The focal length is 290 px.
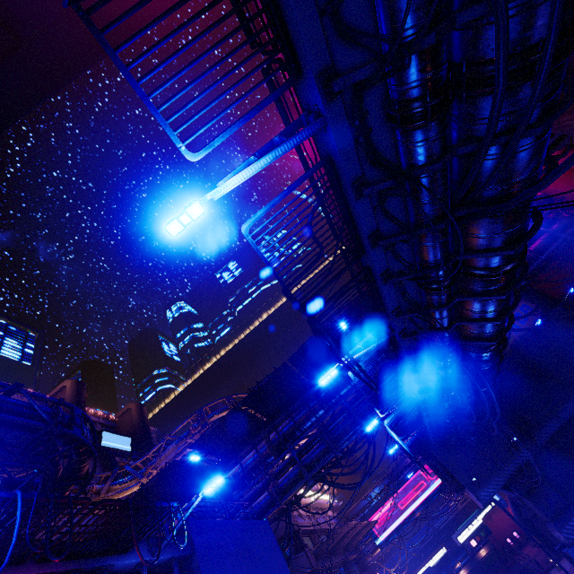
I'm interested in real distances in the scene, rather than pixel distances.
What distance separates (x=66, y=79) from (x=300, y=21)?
2310 inches

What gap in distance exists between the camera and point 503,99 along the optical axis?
4312 millimetres

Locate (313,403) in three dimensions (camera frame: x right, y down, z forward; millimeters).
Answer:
(2015, 8846, 21859)

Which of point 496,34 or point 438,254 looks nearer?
point 496,34

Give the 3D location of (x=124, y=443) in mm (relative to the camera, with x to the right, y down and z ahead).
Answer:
(-30043, 28885, 52969)

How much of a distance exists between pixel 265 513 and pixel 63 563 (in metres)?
14.5

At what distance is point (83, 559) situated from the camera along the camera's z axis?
8.19 meters

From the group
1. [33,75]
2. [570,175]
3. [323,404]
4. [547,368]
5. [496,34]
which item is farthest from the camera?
[33,75]

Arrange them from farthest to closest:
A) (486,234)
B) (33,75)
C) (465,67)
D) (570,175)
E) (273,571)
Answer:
(33,75) → (570,175) → (273,571) → (486,234) → (465,67)

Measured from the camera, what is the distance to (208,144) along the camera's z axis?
14.2 feet

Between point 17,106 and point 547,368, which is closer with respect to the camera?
point 547,368

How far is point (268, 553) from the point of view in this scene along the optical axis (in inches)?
595

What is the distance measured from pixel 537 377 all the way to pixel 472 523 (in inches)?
579

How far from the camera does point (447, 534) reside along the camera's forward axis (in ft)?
183

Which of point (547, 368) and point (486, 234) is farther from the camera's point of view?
point (547, 368)

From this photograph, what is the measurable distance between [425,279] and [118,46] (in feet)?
24.3

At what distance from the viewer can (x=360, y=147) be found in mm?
5488

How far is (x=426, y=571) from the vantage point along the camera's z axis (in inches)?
2023

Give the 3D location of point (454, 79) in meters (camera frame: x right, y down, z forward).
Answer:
(2.86, -3.55, 4.91)

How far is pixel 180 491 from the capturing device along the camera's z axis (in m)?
21.1

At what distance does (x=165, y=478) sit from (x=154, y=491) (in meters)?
1.22

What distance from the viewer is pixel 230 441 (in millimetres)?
21156

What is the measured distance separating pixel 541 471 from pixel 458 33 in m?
31.8
